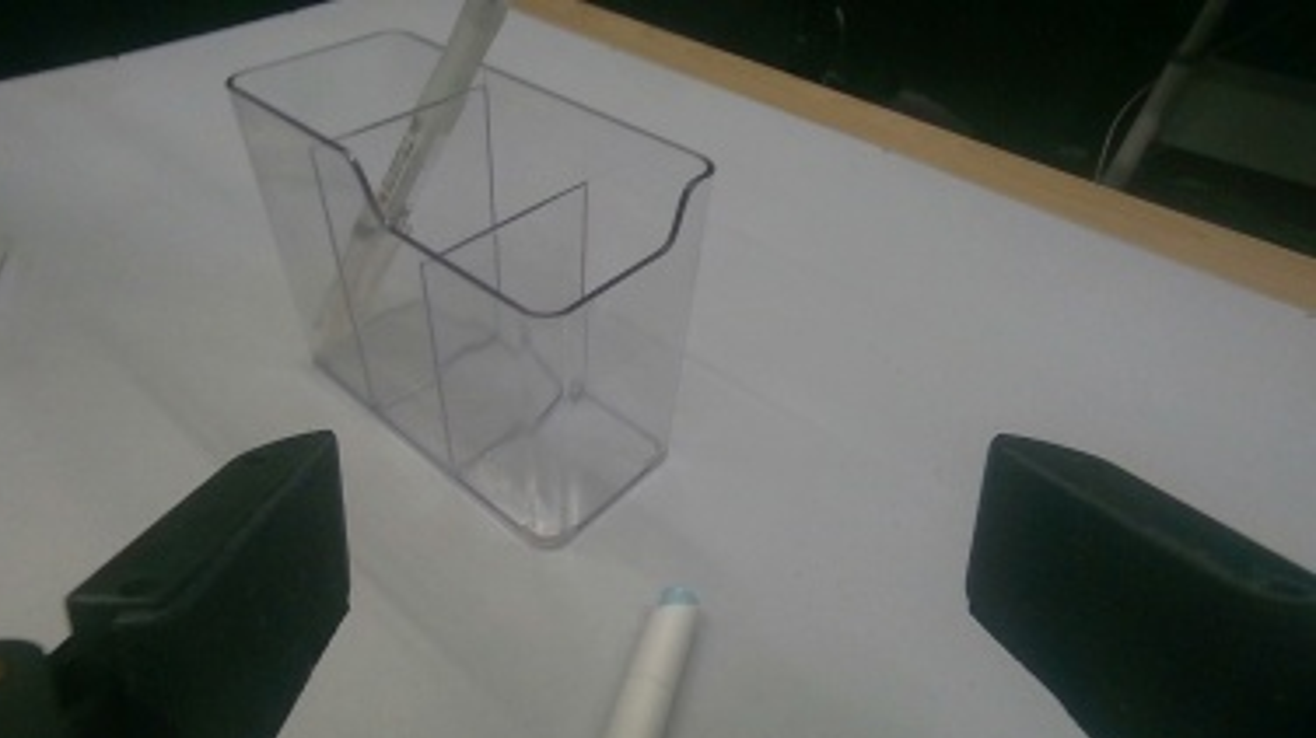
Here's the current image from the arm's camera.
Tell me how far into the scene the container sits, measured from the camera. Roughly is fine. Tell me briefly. Close to 17 centimetres.
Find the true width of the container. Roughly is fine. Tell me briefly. 13 centimetres or so.
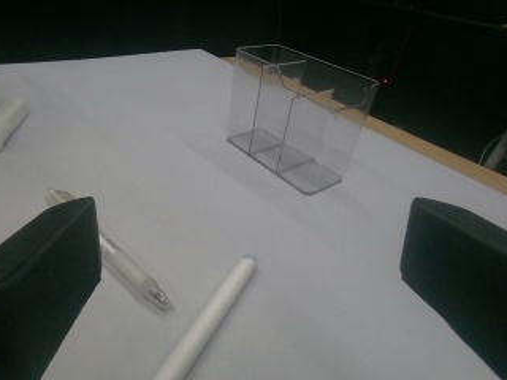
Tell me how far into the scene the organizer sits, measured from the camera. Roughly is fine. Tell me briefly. Close to 29 centimetres.
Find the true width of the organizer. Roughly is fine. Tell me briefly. 13 centimetres or so.
